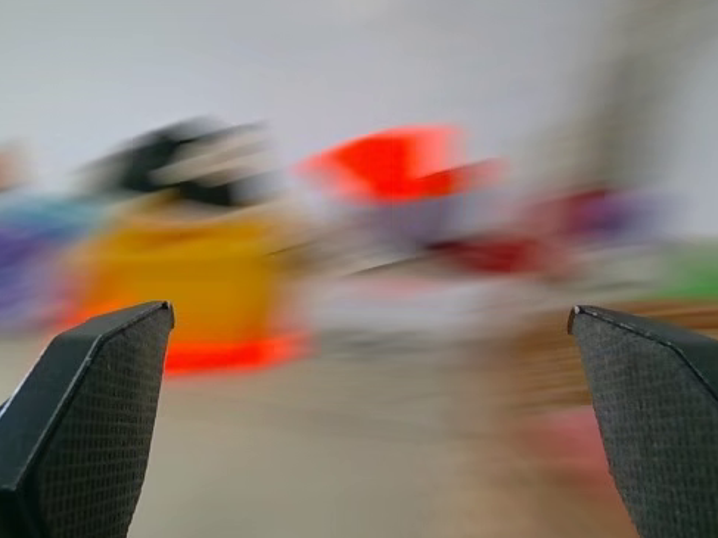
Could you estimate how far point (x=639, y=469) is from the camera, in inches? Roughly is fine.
Maybe 3 inches.
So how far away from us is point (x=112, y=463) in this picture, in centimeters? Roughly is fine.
It's about 7 centimeters away.
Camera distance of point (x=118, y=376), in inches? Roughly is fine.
Close to 3 inches.
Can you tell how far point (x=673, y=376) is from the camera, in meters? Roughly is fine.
Somewhere near 0.07 meters.
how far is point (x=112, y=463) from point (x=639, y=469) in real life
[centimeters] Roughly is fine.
The distance is about 7 centimeters.
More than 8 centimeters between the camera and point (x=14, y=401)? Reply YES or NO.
NO
